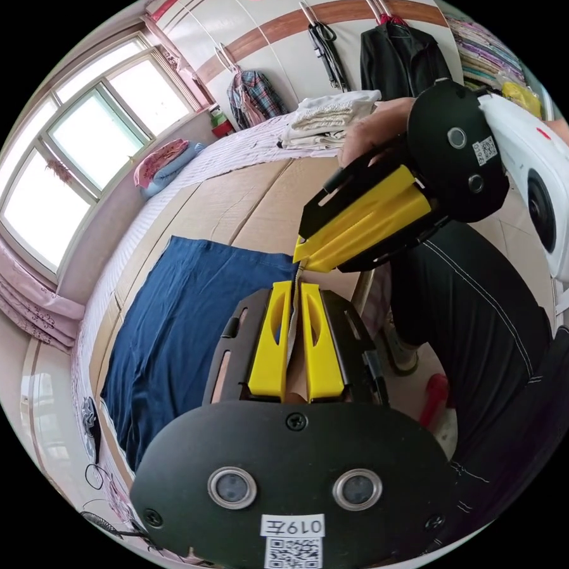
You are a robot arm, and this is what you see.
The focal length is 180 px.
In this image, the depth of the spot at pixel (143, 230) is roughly 139.3 centimetres.
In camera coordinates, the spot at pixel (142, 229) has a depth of 145.2 centimetres.
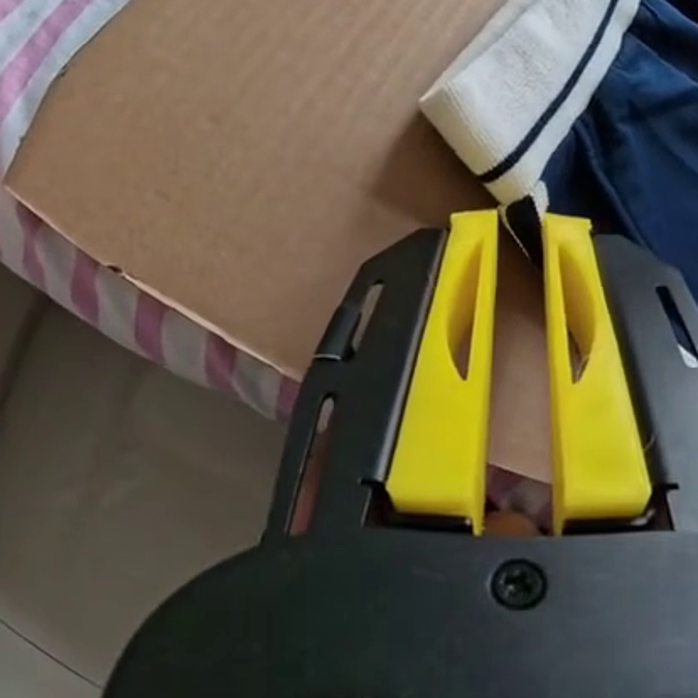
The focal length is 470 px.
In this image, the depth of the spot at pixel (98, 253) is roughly 28.8 centimetres.
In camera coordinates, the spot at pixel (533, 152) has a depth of 27.8 centimetres.
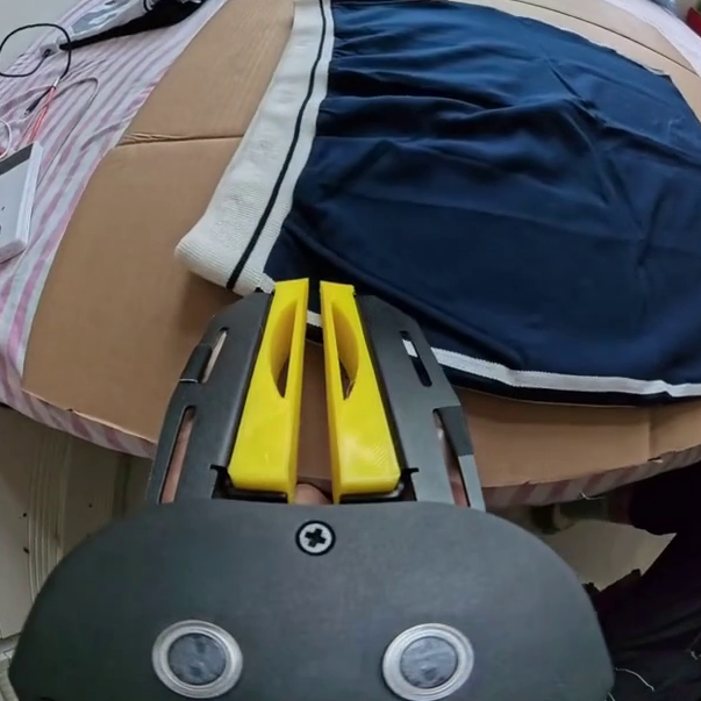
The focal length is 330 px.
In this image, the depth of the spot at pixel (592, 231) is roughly 34.9 centimetres.
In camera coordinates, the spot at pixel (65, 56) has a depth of 47.2 centimetres.
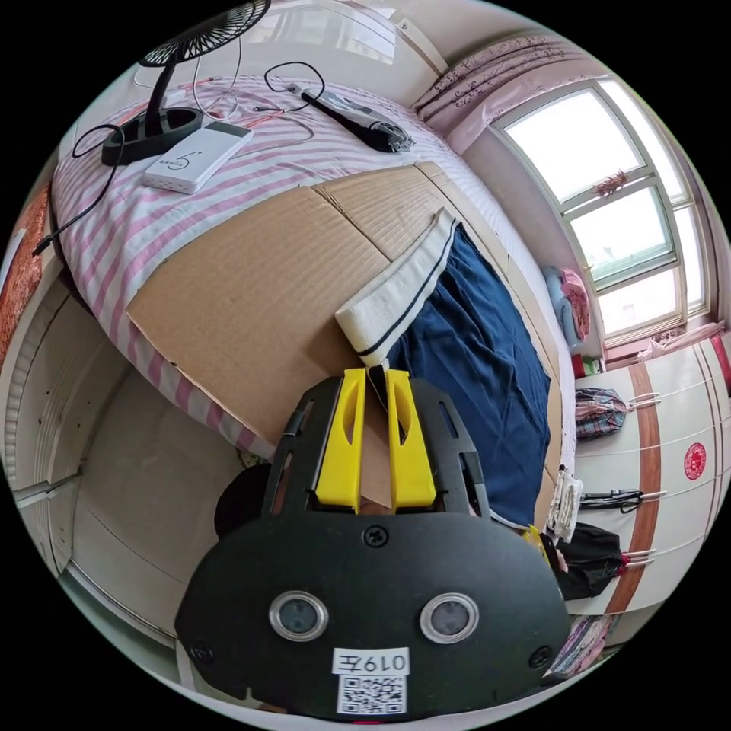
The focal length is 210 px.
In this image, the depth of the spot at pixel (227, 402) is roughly 22.4 centimetres.
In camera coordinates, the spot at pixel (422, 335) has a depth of 39.5 centimetres.
